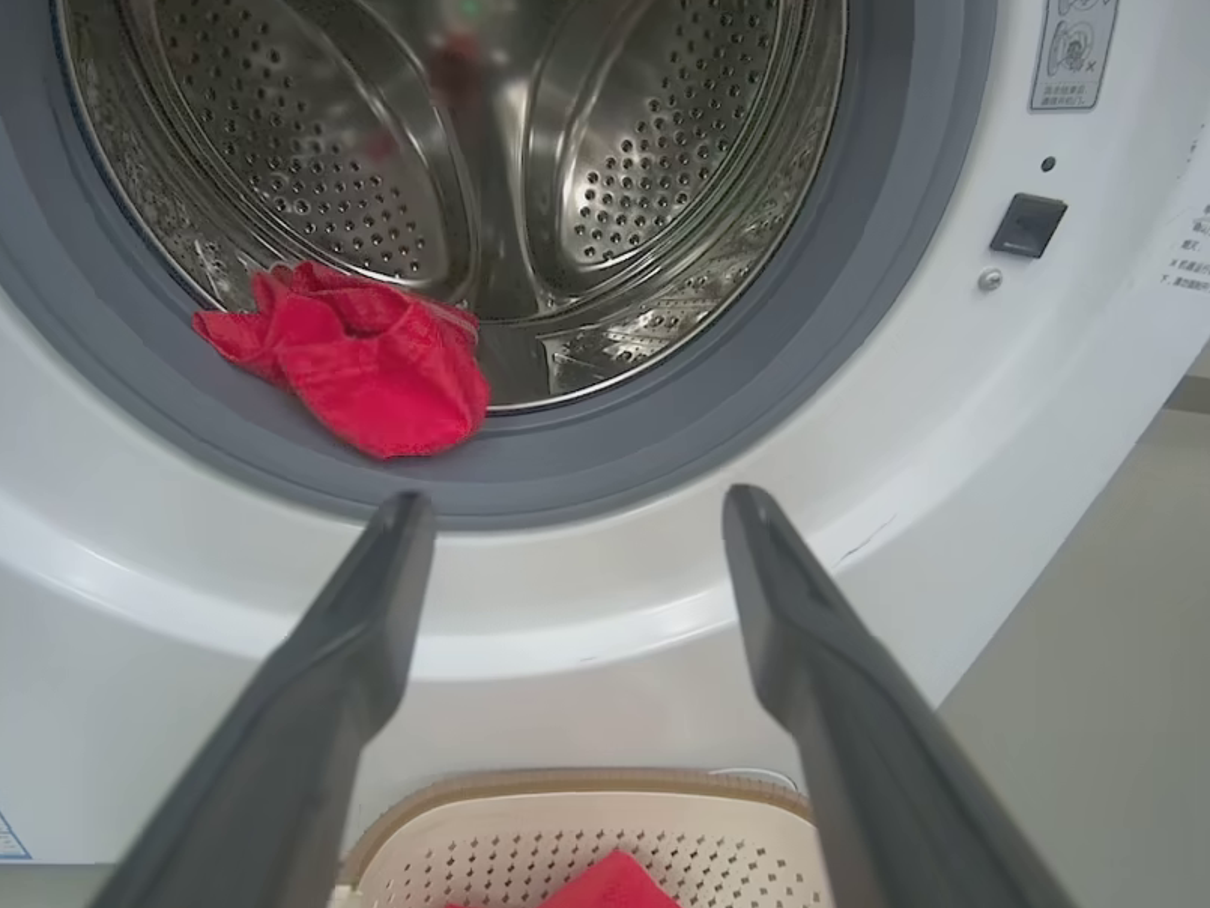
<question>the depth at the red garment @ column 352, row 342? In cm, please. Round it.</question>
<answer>Roughly 34 cm</answer>
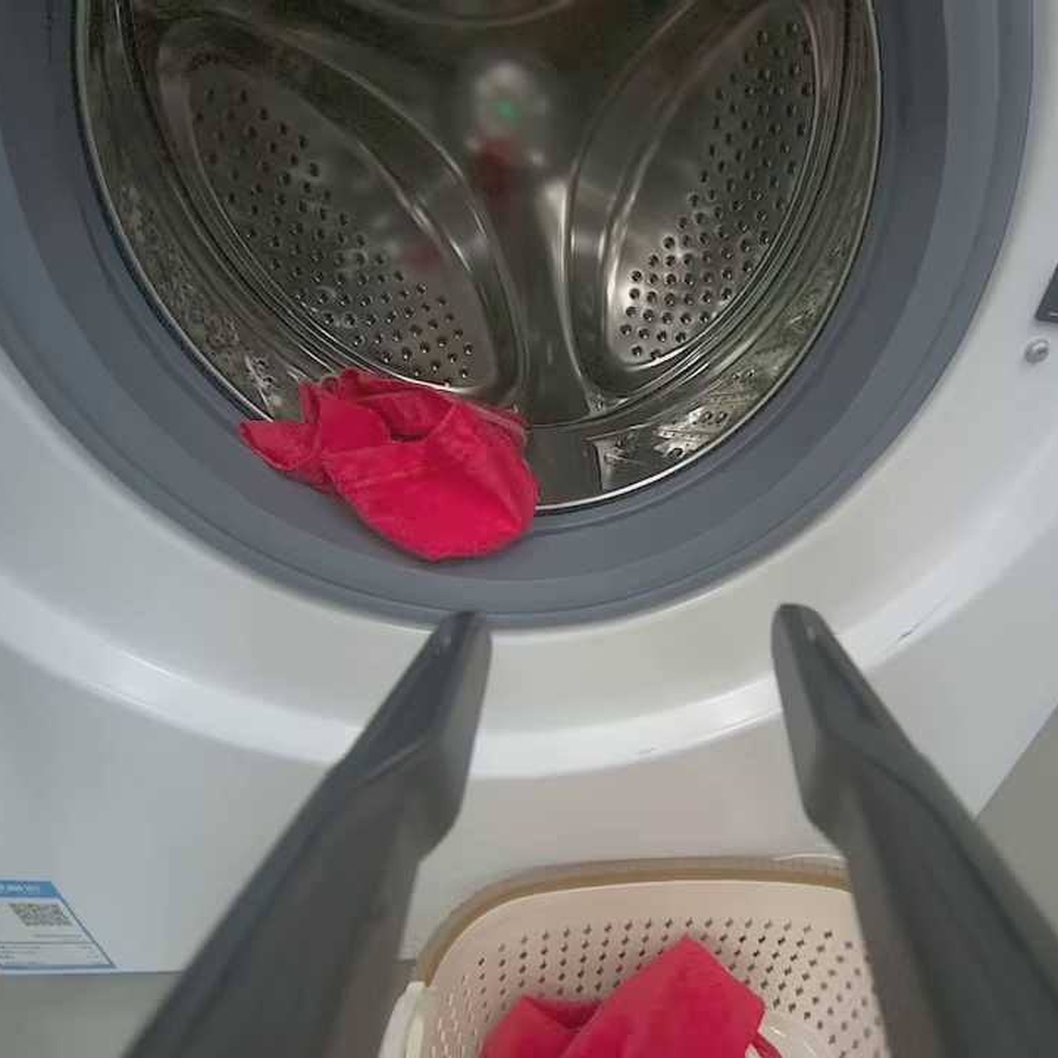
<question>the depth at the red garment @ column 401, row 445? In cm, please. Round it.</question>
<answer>Roughly 33 cm</answer>
